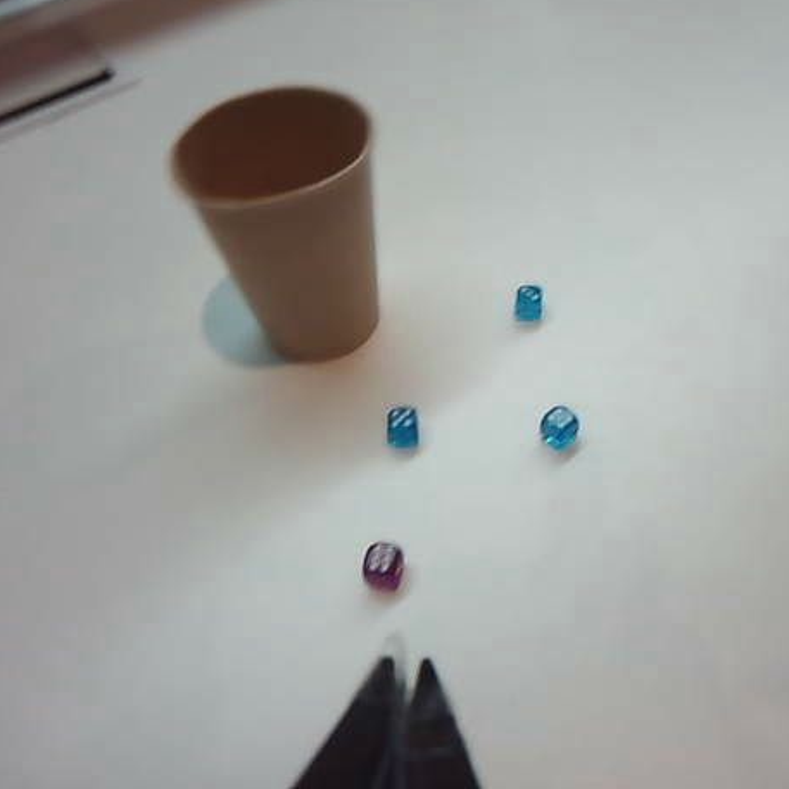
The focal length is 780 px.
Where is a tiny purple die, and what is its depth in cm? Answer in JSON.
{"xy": [382, 568], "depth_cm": 26.7}
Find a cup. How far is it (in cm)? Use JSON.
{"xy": [275, 166], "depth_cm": 33.1}
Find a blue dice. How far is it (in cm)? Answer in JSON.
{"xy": [401, 416], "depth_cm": 30.7}
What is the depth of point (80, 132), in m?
0.47
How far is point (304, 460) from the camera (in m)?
0.31
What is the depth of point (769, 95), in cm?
46.0
